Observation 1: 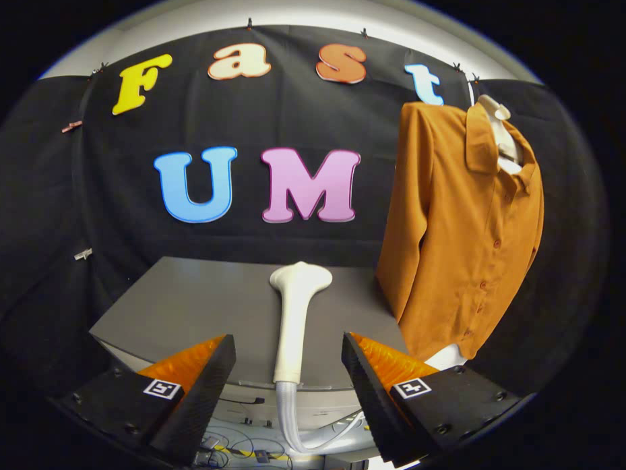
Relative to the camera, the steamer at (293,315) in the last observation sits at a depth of 0.313m.
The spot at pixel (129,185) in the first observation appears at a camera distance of 0.601m.
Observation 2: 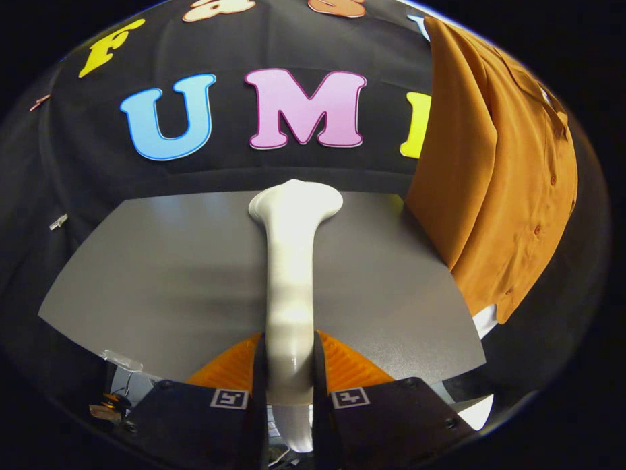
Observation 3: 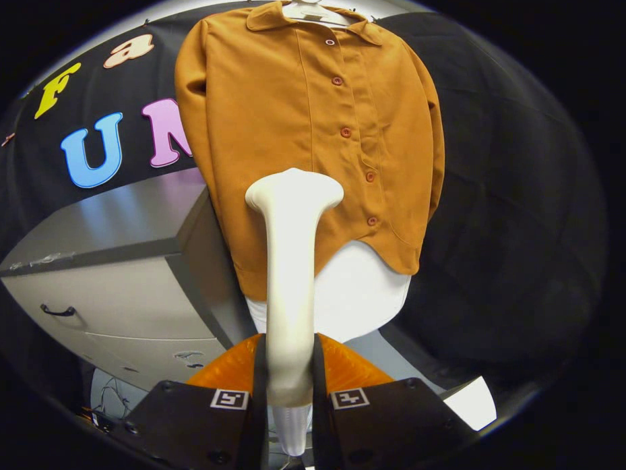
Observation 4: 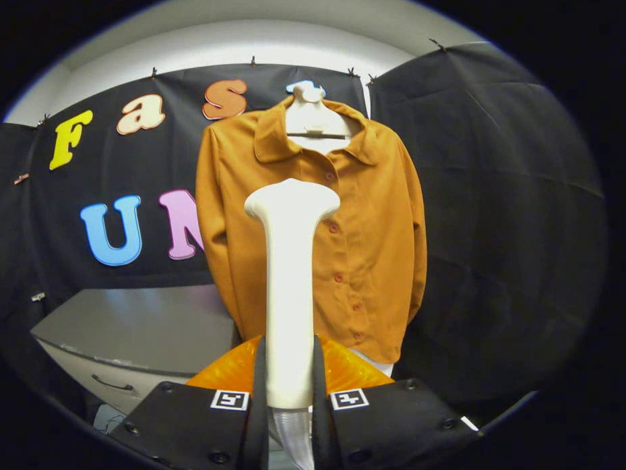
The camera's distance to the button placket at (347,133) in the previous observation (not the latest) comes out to 0.274m.
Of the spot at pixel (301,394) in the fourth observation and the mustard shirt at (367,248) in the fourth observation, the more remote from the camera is the mustard shirt at (367,248) in the fourth observation.
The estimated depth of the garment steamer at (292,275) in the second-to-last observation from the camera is 0.133m.
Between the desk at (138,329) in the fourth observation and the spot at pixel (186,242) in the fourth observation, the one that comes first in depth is the desk at (138,329) in the fourth observation.
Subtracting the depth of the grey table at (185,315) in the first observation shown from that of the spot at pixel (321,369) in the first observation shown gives -0.056m.
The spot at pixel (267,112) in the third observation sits 0.233m from the camera.
